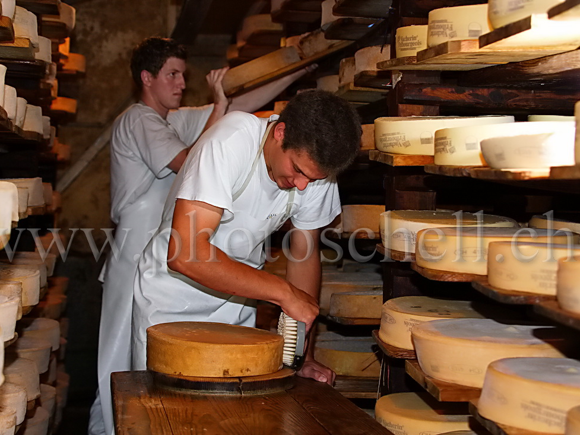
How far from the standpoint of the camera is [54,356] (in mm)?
4565

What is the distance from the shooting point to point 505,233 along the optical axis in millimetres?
2160

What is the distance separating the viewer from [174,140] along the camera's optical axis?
395cm

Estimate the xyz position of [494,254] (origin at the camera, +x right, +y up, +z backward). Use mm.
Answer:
(532, -97, -1868)

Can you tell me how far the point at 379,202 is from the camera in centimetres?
498

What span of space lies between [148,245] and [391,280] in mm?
1092

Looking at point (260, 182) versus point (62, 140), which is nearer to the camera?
point (260, 182)

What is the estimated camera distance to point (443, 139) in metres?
2.20

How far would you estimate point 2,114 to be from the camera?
2543 millimetres

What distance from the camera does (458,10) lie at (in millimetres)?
2333

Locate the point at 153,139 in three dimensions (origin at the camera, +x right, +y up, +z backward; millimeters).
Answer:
(-759, 436, -3957)

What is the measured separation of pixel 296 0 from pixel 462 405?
2736 mm

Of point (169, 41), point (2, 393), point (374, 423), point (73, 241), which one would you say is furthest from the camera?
point (73, 241)

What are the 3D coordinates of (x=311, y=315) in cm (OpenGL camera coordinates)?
(8, -36, -265)

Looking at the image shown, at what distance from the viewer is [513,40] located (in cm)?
197

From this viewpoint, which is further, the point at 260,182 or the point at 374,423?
the point at 260,182

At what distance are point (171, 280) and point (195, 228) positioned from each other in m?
0.55

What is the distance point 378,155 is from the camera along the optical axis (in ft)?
8.53

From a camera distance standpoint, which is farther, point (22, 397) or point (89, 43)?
point (89, 43)

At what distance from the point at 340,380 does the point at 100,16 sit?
4359mm

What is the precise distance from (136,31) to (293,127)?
14.5ft

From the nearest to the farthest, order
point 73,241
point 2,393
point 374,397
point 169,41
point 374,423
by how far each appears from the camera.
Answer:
point 374,423 < point 2,393 < point 374,397 < point 169,41 < point 73,241

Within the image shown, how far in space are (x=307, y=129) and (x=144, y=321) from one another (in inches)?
45.9
